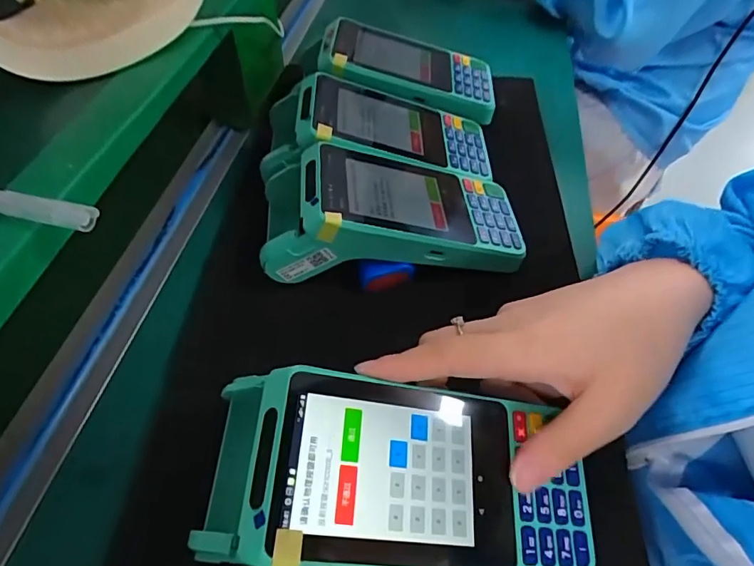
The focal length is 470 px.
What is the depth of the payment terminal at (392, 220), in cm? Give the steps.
Opposite edges: (259, 255), (525, 244)
Physical size ≈ 17.7 cm
Apparent size = √((525 - 259)² + (255 - 244)²) = 266 px
Distance = focal length · physical size / apparent size = 470 · 17.7 / 266 = 31.3 cm
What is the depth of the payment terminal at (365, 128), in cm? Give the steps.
Opposite edges: (261, 164), (490, 163)
Physical size ≈ 17.1 cm
Apparent size = √((490 - 261)² + (164 - 163)²) = 229 px
Distance = focal length · physical size / apparent size = 470 · 17.1 / 229 = 35.1 cm
